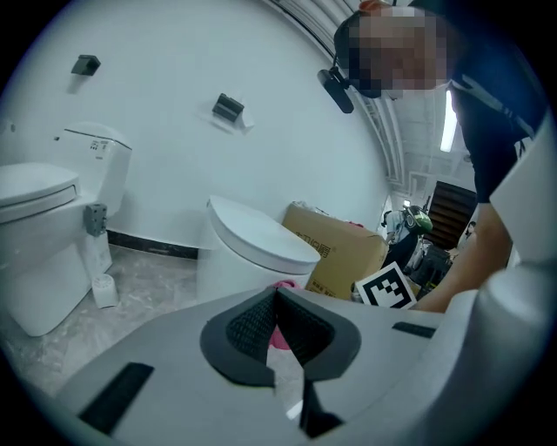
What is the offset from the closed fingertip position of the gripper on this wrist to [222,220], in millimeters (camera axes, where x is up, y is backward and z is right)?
(62, -240, -155)

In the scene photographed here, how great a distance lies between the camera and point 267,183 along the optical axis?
1.013 meters

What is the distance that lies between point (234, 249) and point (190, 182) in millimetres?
673

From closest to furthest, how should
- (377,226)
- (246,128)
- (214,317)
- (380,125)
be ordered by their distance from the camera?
(214,317), (246,128), (380,125), (377,226)

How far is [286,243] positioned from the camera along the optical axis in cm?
40.5

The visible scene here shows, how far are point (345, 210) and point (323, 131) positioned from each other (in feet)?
3.736

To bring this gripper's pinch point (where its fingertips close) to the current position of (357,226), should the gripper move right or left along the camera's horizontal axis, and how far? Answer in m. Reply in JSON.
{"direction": "right", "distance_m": 0.478}

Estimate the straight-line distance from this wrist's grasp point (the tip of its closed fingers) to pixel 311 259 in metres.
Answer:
0.249

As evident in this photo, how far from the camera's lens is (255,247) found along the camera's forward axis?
28.2 centimetres

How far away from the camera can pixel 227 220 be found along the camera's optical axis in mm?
373

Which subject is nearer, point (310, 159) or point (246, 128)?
point (246, 128)

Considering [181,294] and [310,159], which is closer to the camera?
[181,294]

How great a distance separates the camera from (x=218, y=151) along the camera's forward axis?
745mm

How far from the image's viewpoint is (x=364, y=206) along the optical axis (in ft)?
7.308

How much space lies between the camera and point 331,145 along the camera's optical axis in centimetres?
125.7

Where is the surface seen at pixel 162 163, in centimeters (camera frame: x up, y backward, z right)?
(35.2, -58.3, -65.4)

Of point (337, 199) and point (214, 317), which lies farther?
point (337, 199)

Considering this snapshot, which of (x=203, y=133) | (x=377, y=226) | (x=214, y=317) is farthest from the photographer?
(x=377, y=226)

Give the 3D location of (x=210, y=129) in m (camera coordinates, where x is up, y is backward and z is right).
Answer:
(0.589, -0.666, -0.405)

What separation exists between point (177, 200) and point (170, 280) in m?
0.467

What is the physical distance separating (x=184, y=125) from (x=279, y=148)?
69.4 centimetres

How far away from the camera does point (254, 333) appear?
0.245 feet

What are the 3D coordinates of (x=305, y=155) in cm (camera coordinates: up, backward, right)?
(63.2, -111.9, 27.1)

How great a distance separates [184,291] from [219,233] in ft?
1.599

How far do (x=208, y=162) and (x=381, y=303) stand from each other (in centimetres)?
95.8

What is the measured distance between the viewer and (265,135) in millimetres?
867

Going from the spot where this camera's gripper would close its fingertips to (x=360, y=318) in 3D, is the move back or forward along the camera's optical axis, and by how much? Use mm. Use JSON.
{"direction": "back", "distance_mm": 53}
